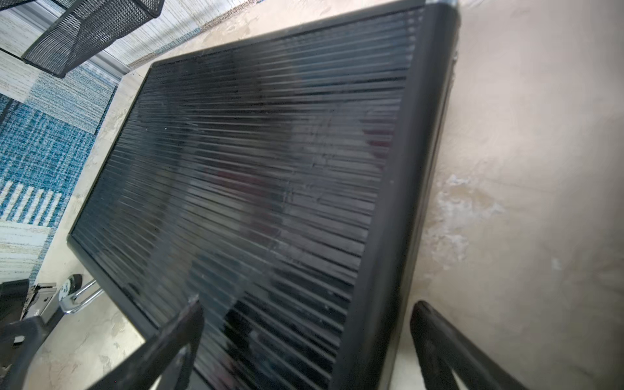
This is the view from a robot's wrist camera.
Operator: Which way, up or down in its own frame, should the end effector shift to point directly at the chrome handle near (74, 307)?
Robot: down
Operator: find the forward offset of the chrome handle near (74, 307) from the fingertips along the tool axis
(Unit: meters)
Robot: approx. 0.071m
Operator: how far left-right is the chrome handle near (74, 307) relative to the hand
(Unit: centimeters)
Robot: left: 21.5cm
